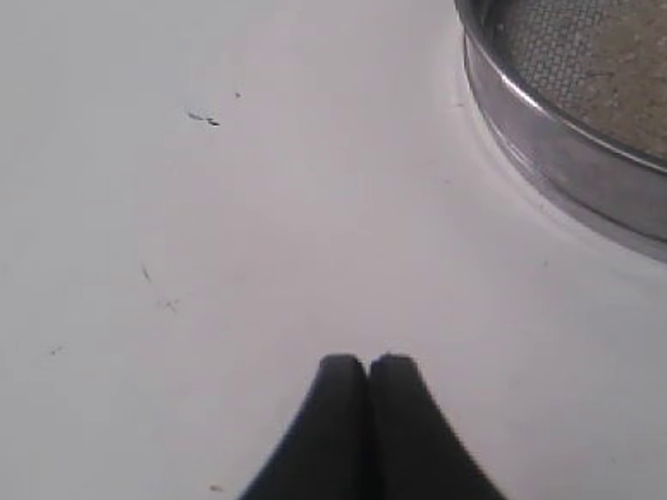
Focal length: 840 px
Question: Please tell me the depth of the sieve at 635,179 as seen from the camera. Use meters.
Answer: 0.226m

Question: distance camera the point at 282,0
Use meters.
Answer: 0.352m

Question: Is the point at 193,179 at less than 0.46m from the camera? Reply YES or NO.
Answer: YES

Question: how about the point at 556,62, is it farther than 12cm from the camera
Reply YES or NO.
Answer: YES

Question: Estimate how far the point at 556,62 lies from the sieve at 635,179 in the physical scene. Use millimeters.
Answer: 89mm

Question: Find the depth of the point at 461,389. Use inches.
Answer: 9.3in

